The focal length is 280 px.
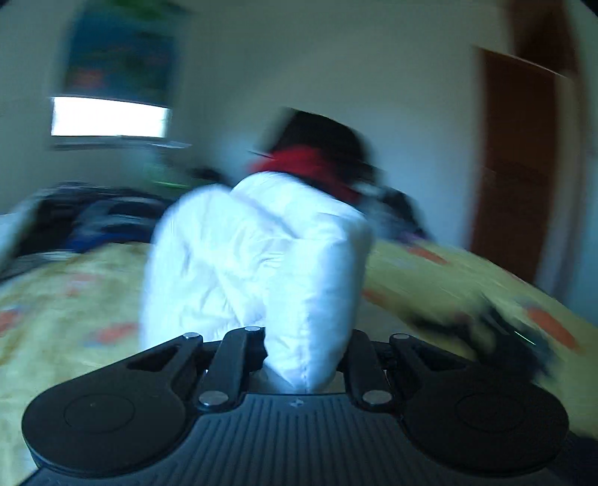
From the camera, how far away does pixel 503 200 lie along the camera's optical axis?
1834 mm

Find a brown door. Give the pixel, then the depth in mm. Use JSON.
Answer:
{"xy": [516, 180], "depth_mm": 1743}

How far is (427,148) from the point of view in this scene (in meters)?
1.967

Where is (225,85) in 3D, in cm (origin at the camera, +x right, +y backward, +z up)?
(-73.1, -247.8, 168.3)

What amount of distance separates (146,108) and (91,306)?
7.768ft

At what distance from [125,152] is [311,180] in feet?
5.245

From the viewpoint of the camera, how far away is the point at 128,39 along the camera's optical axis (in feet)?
4.967

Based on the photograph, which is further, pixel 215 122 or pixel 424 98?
pixel 215 122

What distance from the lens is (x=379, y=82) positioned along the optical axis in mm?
1946

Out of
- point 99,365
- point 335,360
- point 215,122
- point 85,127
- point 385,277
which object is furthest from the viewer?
point 215,122

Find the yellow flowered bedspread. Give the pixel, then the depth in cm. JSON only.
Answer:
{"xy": [67, 299], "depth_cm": 38.2}

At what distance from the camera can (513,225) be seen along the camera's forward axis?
1.841 metres

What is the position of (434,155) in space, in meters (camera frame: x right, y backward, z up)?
(1.117, -1.963, 0.746)

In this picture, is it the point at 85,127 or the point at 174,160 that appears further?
the point at 174,160

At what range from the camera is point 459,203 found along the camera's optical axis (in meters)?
1.991

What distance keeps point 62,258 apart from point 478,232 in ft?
8.545

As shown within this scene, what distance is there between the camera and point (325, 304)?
3.51 inches

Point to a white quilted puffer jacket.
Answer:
(262, 262)

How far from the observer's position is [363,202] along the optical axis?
192.1 centimetres

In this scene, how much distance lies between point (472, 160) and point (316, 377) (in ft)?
7.857
